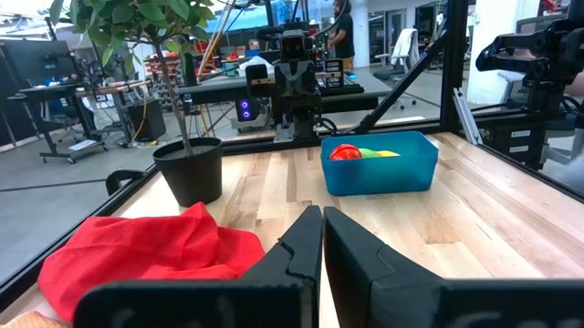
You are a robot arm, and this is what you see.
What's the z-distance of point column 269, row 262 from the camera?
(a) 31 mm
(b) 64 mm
b
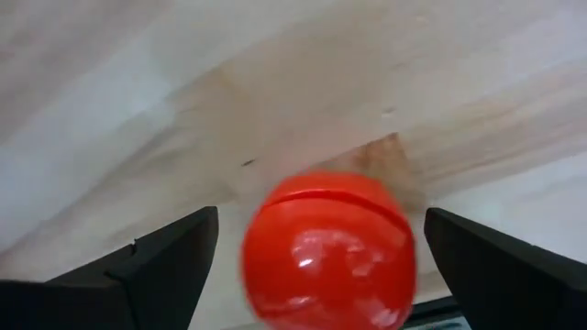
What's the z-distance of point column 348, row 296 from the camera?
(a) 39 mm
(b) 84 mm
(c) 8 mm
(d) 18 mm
b
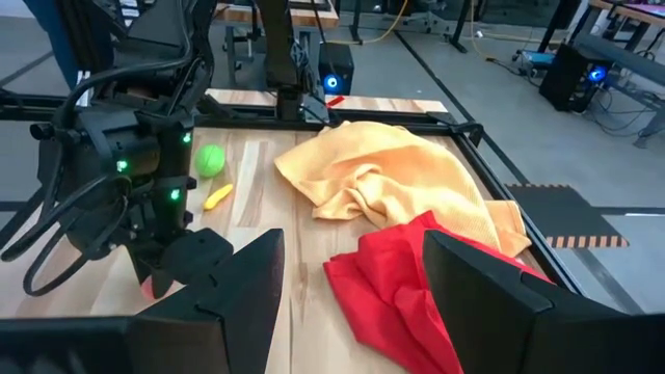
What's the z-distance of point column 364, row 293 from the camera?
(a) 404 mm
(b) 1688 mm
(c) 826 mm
a
